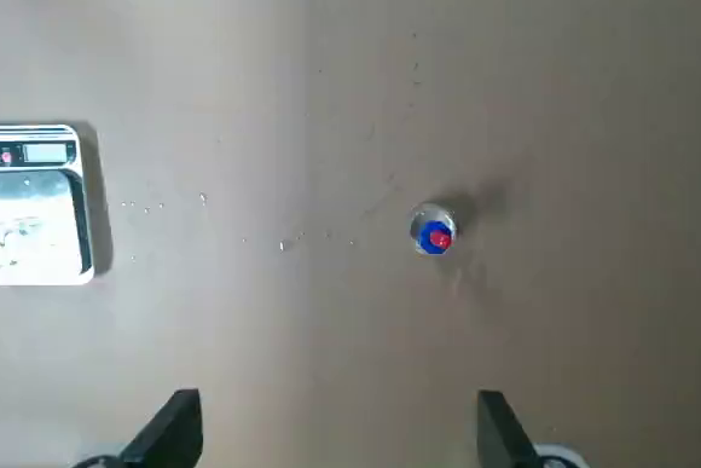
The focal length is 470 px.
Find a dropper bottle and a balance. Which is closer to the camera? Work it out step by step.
Dropper bottle: pixel (434, 234), depth ≈ 49.5 cm
Balance: pixel (53, 267), depth ≈ 59.2 cm
Depths: 49.5 < 59.2
Answer: dropper bottle
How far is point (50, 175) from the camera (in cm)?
57.7
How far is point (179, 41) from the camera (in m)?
0.570
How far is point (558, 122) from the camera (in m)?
0.572
